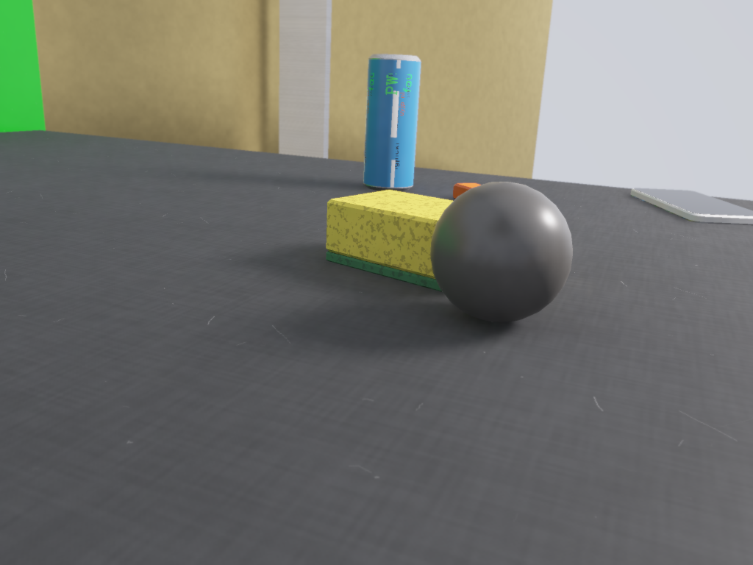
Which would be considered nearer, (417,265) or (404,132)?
(417,265)

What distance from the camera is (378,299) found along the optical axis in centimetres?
34.0

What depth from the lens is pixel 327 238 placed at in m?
0.40

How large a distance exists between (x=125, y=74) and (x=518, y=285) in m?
2.60

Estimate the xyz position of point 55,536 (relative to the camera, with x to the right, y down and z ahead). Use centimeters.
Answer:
(-7.8, 6.2, 15.8)

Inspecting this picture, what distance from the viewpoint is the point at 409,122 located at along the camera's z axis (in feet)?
2.16

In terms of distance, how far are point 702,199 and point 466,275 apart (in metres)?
0.49

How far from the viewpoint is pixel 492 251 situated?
28.0cm

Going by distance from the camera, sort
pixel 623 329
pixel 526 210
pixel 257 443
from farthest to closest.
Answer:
pixel 623 329
pixel 526 210
pixel 257 443

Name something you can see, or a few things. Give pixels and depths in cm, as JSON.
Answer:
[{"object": "ball", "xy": [501, 251], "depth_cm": 27.9}]

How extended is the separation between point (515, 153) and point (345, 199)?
16.408 ft

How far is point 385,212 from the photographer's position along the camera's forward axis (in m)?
0.37

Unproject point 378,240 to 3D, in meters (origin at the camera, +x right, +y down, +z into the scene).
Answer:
(0.001, -0.024, 0.377)

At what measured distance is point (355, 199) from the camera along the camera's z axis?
1.318ft

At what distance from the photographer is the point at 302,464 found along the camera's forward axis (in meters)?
0.19

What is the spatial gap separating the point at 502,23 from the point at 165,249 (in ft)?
15.29

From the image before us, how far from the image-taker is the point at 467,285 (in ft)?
0.95

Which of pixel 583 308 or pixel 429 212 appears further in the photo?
pixel 429 212
